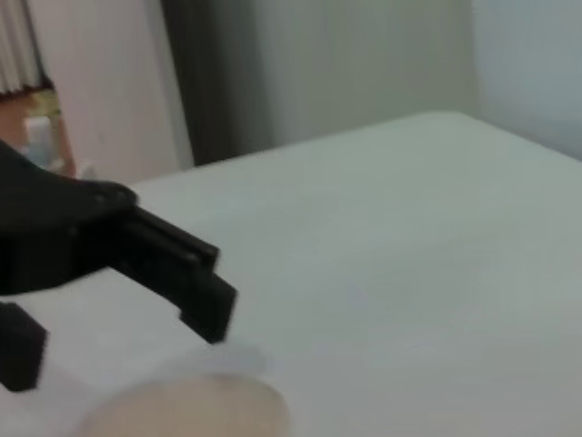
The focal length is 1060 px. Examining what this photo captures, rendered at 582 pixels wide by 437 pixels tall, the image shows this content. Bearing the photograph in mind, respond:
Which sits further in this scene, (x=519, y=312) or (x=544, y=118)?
(x=544, y=118)

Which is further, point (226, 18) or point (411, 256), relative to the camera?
point (226, 18)

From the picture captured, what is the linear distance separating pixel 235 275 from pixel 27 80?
11.676ft

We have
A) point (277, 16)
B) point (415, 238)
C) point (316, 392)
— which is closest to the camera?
point (316, 392)

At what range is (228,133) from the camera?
2138 mm

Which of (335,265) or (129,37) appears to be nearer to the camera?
(335,265)

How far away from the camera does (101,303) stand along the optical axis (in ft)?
2.156

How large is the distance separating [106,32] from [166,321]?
5.346 feet

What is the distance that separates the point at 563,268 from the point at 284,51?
46.17 inches

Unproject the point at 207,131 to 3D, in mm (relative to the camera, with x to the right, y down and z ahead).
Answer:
(-177, -185, 2275)

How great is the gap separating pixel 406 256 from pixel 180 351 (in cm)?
16.1

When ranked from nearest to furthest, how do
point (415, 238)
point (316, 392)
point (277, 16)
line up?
1. point (316, 392)
2. point (415, 238)
3. point (277, 16)

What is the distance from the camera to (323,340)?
579mm

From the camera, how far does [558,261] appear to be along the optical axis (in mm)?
633

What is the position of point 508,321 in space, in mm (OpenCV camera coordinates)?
(118, 56, 574)

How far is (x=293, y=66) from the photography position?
171.8cm

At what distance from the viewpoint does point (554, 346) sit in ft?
1.781

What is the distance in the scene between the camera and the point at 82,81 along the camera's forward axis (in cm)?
249.0

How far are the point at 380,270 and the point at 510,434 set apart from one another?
193mm

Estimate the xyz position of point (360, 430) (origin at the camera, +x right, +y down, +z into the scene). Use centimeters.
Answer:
(3.2, 9.7, 49.4)

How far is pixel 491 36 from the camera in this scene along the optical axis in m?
0.888

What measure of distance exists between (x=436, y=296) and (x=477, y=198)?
0.155 meters

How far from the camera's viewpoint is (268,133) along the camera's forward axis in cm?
192.0
